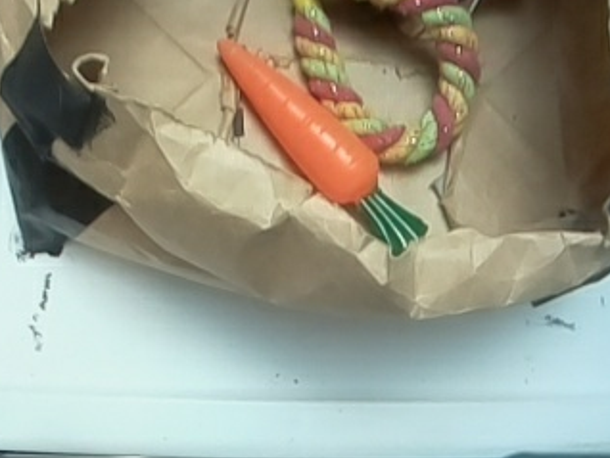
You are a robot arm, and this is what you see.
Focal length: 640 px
Operator: The carrot at pixel x=305, y=129 is how far from the camera? Report lengths in mm. Number only.
Robot: 290
Operator: Any idea how far the carrot at pixel x=305, y=129 is from point x=167, y=31? Report lengths in mm. Number only.
Robot: 84
Operator: Q: distance between point x=495, y=227 and point x=229, y=336? Report lengths in mm. Number only.
Robot: 136
Operator: Taking depth into account, what's the distance between point x=603, y=430 and point x=298, y=10? Report lengths in mm. Number only.
Robot: 238
Operator: Give the depth of point x=380, y=64 relative to the camera. Report lengths in mm. Number only.
Robot: 323
Operator: Find the distance between point x=102, y=276 and the camera. Report lengths in mm. Number only.
Robot: 275
Operator: i need the depth for point x=229, y=336
Report lengths in mm. Number only.
Robot: 278
Operator: is the camera less than 100mm away from point x=298, y=10
Robot: No
